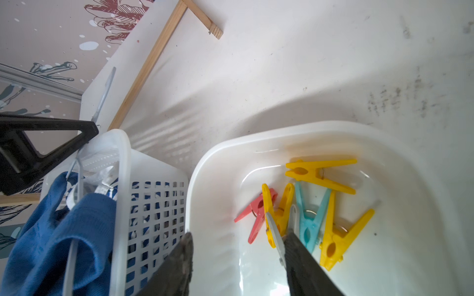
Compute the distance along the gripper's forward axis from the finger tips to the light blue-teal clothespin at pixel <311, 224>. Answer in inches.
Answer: 1.4 inches
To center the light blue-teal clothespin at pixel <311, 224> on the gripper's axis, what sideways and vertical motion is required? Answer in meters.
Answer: 0.061 meters right, 0.029 meters down
